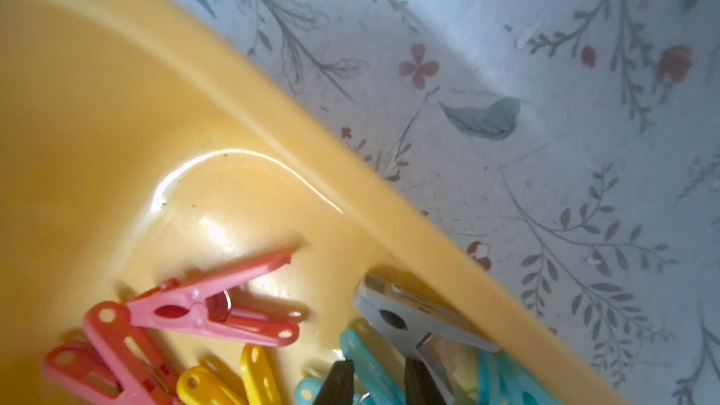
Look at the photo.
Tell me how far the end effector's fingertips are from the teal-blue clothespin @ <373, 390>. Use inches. 0.5 in
